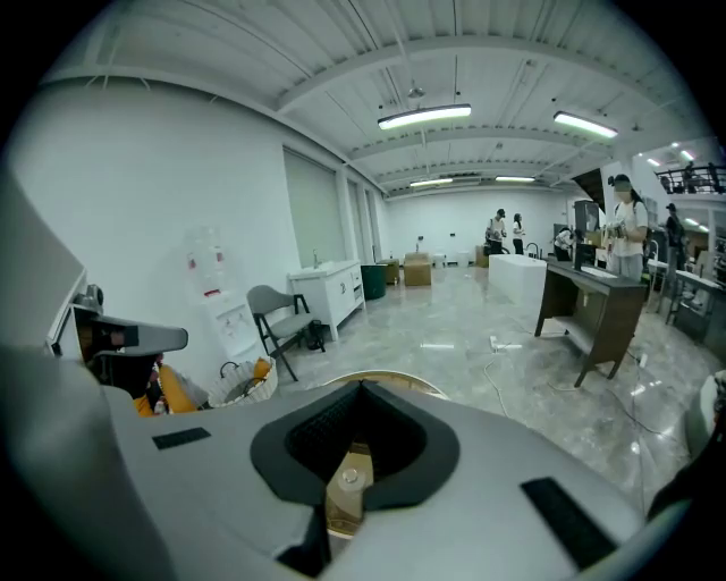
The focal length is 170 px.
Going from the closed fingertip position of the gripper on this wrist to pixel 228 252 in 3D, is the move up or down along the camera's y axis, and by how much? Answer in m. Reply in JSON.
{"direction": "up", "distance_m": 0.353}

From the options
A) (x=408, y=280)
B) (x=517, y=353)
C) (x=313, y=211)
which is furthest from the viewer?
(x=408, y=280)

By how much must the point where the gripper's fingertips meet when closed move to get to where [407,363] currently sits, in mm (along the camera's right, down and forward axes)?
(385, 542, 1279)

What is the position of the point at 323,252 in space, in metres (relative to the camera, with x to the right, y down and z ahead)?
(-0.648, -0.679, 2.728)

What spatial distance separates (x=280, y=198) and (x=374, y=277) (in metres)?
1.854

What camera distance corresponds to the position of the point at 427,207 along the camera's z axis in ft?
15.952

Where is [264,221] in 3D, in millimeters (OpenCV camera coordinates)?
(-998, -731, 1528)

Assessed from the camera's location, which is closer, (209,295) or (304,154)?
(209,295)

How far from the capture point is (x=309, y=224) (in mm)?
2367

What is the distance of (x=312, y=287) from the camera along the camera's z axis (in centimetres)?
177.6

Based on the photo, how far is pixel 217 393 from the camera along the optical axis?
0.758 metres

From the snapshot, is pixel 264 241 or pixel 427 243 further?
pixel 427 243

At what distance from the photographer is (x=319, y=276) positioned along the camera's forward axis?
5.563 feet

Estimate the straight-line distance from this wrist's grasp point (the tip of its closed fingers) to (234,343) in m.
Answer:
1.288

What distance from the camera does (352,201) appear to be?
3688 mm

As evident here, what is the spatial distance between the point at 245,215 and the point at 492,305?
319.9 cm

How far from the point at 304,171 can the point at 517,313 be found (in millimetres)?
3621

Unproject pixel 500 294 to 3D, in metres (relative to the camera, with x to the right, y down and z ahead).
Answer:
(2.352, 0.007, 2.492)

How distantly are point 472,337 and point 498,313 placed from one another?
0.768 meters

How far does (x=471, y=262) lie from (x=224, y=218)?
603.5cm

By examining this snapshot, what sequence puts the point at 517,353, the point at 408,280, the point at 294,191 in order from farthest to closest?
the point at 408,280 → the point at 294,191 → the point at 517,353

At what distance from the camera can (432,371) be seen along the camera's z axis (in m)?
1.235

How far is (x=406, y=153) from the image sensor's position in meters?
3.076

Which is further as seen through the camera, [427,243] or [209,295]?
[427,243]

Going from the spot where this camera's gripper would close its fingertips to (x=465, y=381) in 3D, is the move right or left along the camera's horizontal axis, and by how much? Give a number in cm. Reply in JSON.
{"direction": "right", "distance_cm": 74.4}

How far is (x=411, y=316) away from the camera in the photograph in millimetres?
2280

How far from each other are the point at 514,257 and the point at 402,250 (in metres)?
3.339
